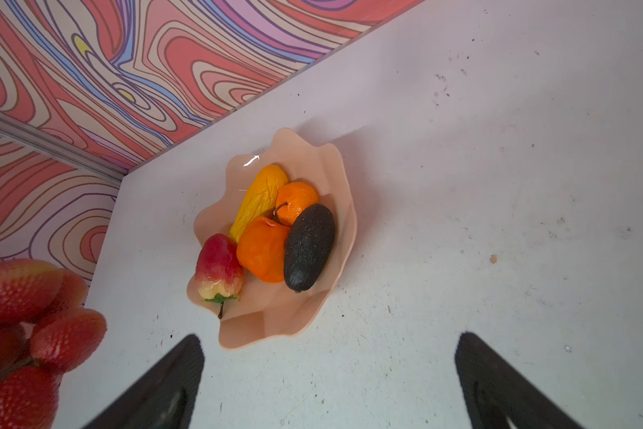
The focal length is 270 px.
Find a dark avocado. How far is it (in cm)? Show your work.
Position in the image: (312, 232)
Opposite edges: (287, 240), (329, 255)
Apparent size = √((329 − 287)² + (255 − 240)²) = 45 px
Actual size ≈ 4.9 cm
Distance from the camera = focal length × actual size / apparent size = 270 × 4.9 / 45 = 29.4 cm
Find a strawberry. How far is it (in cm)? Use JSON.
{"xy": [16, 409], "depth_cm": 12.3}
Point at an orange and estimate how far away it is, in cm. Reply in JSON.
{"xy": [264, 237], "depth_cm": 31.8}
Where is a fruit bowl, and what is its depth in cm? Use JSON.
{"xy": [272, 311], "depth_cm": 32.3}
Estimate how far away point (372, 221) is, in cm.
33.3
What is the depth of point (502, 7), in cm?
35.4
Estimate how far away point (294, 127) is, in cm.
47.4
